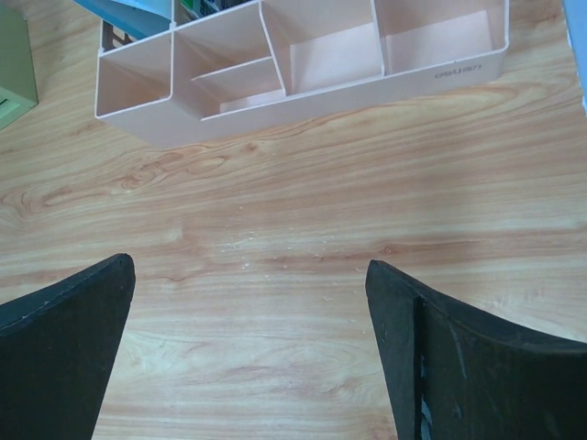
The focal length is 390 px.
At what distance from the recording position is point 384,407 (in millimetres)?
302

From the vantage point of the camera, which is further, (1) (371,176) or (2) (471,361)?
(1) (371,176)

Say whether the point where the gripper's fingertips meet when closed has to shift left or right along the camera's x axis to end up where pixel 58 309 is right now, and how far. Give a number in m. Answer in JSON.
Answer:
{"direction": "left", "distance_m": 0.040}

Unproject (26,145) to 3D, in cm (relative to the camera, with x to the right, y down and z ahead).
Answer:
(-35.6, -9.9, 49.4)

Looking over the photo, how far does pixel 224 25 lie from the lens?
31.5 cm

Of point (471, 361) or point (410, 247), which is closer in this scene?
point (471, 361)

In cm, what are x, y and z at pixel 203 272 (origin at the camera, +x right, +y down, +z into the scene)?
(-8.7, 5.1, 37.3)

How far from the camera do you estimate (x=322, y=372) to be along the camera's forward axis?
12.66 inches

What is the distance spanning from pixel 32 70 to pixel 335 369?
1.791 ft

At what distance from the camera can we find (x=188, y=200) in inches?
15.46

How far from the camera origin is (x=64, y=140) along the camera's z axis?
46.9 cm

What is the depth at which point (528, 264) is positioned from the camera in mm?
288

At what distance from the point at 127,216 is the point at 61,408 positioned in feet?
1.145

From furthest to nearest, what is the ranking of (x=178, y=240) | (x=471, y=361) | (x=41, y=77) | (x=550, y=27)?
(x=41, y=77), (x=178, y=240), (x=550, y=27), (x=471, y=361)

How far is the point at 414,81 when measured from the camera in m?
0.306

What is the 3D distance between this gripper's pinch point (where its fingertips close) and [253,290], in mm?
211

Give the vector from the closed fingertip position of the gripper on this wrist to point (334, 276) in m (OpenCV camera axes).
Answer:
(0.051, 0.030, 0.183)

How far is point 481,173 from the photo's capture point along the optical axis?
12.09 inches

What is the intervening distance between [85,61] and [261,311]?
39.2cm

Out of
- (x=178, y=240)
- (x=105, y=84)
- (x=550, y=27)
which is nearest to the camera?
(x=550, y=27)

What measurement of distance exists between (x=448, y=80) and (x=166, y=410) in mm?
377

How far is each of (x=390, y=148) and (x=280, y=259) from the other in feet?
0.438

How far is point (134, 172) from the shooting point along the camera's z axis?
422 mm

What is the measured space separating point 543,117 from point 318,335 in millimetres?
237

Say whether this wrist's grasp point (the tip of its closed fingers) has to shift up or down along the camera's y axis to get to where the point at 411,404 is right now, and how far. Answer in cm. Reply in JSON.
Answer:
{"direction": "down", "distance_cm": 3.1}

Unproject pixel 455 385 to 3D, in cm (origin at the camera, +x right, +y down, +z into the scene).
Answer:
(3.2, 3.3, 8.1)
